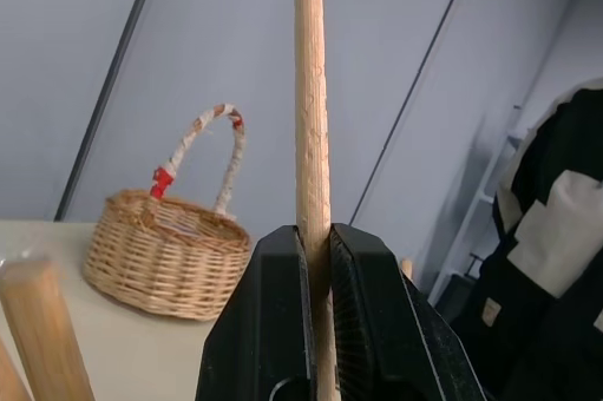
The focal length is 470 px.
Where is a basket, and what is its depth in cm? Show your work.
Pixel: (166, 256)
Endpoints: (145, 310), (227, 105)
Span in pixels = sqrt((227 - 145)^2 + (310 - 105)^2) = 221 px
Physical span: about 25.0 cm
Distance = focal length * physical span / span in pixels = 470 * 25.0 / 221 = 53.2 cm
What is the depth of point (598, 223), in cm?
76.9
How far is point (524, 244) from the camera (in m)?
0.852
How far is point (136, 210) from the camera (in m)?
0.508
